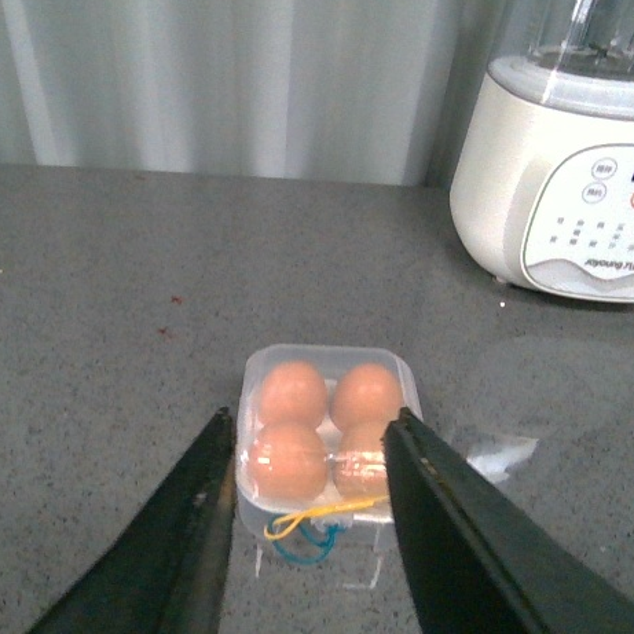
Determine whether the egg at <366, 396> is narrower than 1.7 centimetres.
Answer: no
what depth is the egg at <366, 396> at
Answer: It's about 30.5 centimetres away.
